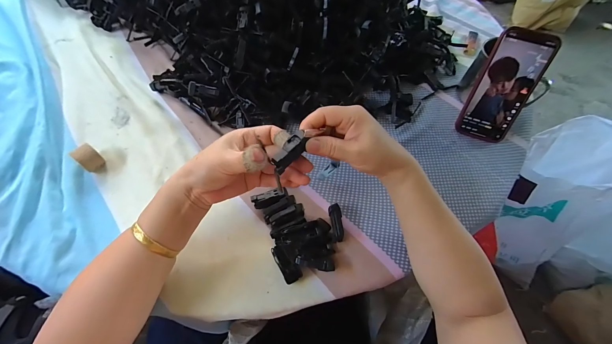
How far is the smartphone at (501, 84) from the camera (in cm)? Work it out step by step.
Opposite edges: (536, 30), (472, 137)
Real span across the view ~ 18.9 cm
Span in the image = sqrt((536 - 472)**2 + (137 - 30)**2) = 125 px
Focal length ~ 270 px
Distance from the camera = focal length * real span / span in the image = 270 * 18.9 / 125 = 40.8 cm
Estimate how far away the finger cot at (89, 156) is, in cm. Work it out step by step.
Opposite edges: (77, 147), (101, 170)
Real span across the view ~ 4.5 cm
Span in the image = sqrt((101 - 77)**2 + (170 - 147)**2) = 33 px
Distance from the camera = focal length * real span / span in the image = 270 * 4.5 / 33 = 36.8 cm
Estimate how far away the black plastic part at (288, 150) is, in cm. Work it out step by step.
Opposite edges: (274, 172), (309, 137)
Real span across the view ~ 4.8 cm
Span in the image = sqrt((309 - 274)**2 + (172 - 137)**2) = 49 px
Distance from the camera = focal length * real span / span in the image = 270 * 4.8 / 49 = 26.4 cm
